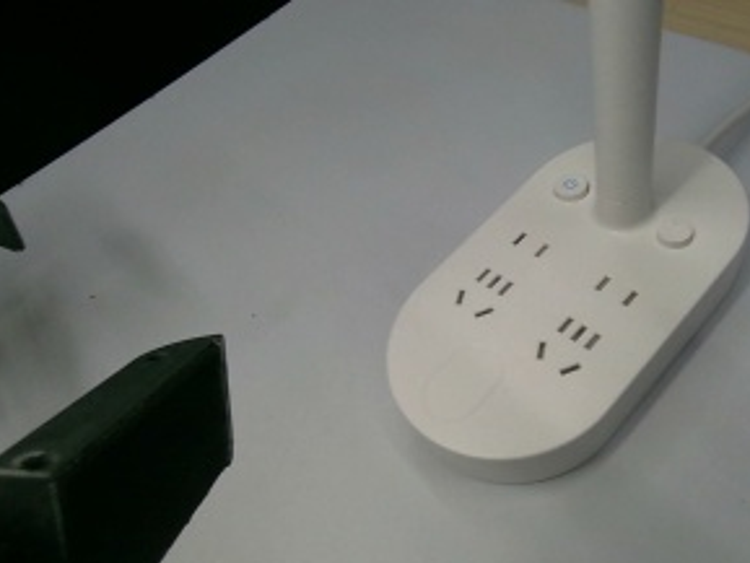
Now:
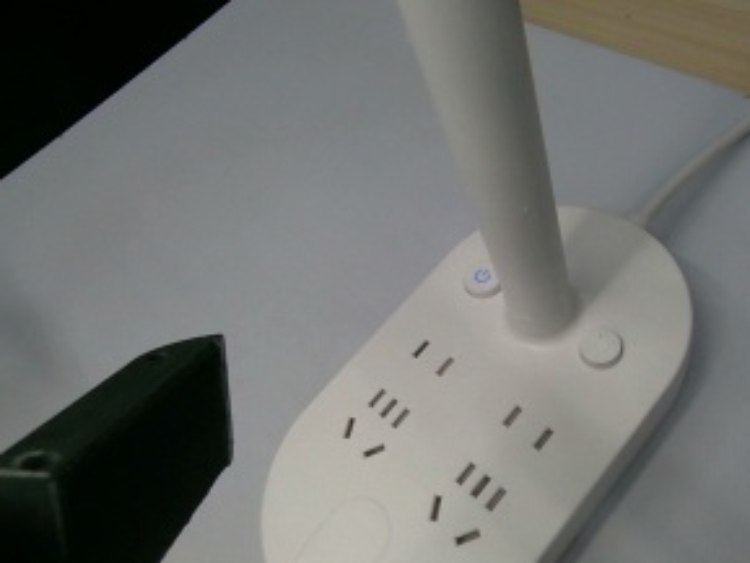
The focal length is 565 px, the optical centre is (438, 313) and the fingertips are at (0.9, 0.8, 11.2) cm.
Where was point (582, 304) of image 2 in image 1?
[657, 203]
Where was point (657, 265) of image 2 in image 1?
[720, 176]
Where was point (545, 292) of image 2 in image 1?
[636, 186]
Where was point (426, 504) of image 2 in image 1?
[533, 348]
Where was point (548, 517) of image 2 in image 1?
[639, 351]
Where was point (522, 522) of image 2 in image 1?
[616, 357]
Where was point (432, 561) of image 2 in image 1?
[540, 387]
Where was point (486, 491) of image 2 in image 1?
[584, 336]
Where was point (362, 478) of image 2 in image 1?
[474, 332]
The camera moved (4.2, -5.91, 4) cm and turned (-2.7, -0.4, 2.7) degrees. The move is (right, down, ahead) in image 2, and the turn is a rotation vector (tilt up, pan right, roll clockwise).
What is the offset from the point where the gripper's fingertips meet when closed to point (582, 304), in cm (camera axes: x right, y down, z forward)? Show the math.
Match in image 1: (657, 203)
Lens distortion: small
Without the rotation = (657, 203) rotated by (2.7, 0.4, -2.7) degrees = (658, 164)
Parallax in y = 164 - 304 = -140 px
Pixels from centre = 164 - 313 = -149 px
Depth = (focal length * move down - pixels from centre * move ahead) / parallax = (565 * (-5.91) - (-149) * 4) / (-140) = (-3339.15 - (-596)) / (-140) = -2743.15 / (-140) = 19.6 cm
Right of the camera = (x - centre x) * depth / focal length = (582 - 438) * 19.6 / 565 = 5.0 cm
Down from the camera = (y - centre y) * depth / focal length = (304 - 313) * 19.6 / 565 = -0.3 cm
Offset = (right, down, depth) - fingertips = (5.0, -0.3, 19.6) - (0.9, 0.8, 11.2) = (4.1, -1.1, 8.4) cm
If I closed now, would that point be between the fingertips? no
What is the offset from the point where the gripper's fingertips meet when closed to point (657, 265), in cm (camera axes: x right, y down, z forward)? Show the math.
Match in image 1: (720, 176)
Lens distortion: small
Without the rotation = (720, 176) rotated by (2.7, 0.4, -2.7) degrees = (721, 133)
Parallax in y = 133 - 265 = -132 px
Pixels from centre = 133 - 313 = -180 px
Depth = (focal length * move down - pixels from centre * move ahead) / parallax = (565 * (-5.91) - (-180) * 4) / (-132) = (-3339.15 - (-720)) / (-132) = -2619.15 / (-132) = 19.8 cm
Right of the camera = (x - centre x) * depth / focal length = (657 - 438) * 19.8 / 565 = 7.7 cm
Down from the camera = (y - centre y) * depth / focal length = (265 - 313) * 19.8 / 565 = -1.7 cm
Offset = (right, down, depth) - fingertips = (7.7, -1.7, 19.8) - (0.9, 0.8, 11.2) = (6.8, -2.5, 8.6) cm
If I closed now, would that point be between the fingertips? no
